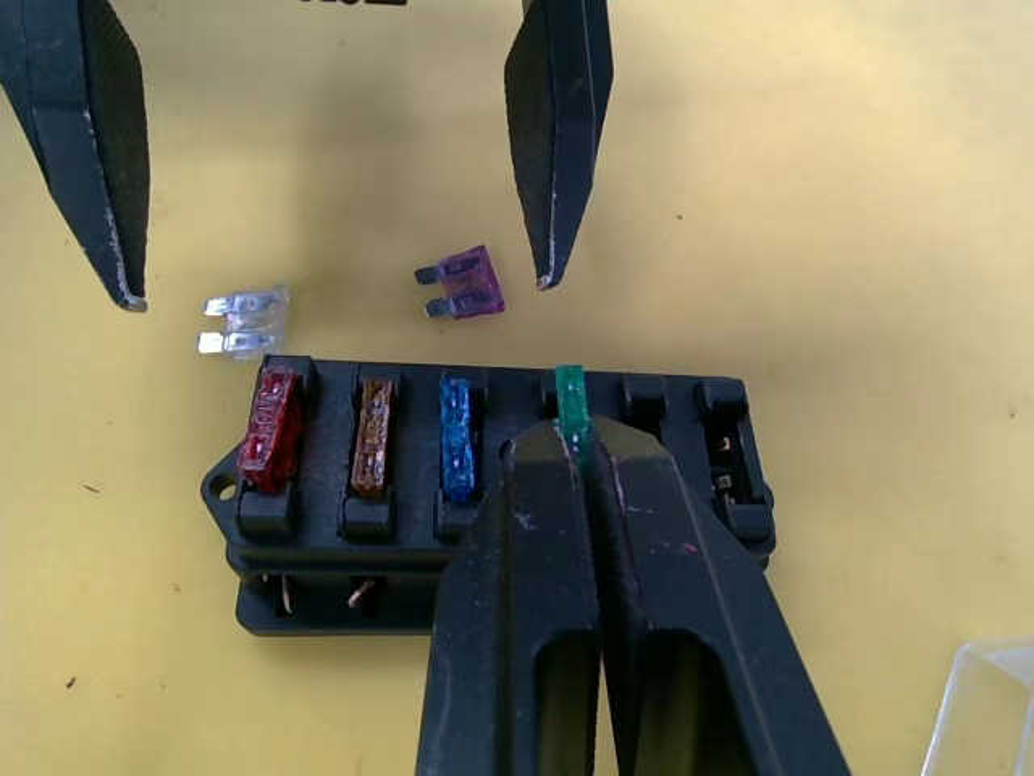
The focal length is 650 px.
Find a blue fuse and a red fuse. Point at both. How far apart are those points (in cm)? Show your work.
Blue fuse: at (458, 437), depth ≈ 11.3 cm
Red fuse: at (267, 461), depth ≈ 10.2 cm
Difference across the image ≈ 2.9 cm
Depth difference = 11.3 - 10.2 = 1.1 cm
Distance = √(difference across the image² + depth difference²) = √(2.9² + 1.1²) = 3.1 cm
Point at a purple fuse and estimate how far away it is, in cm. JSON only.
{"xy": [464, 274], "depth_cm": 15.6}
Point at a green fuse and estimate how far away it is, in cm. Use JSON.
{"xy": [575, 427], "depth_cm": 10.3}
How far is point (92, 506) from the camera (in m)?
0.122
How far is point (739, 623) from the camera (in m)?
0.060
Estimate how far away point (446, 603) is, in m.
0.063
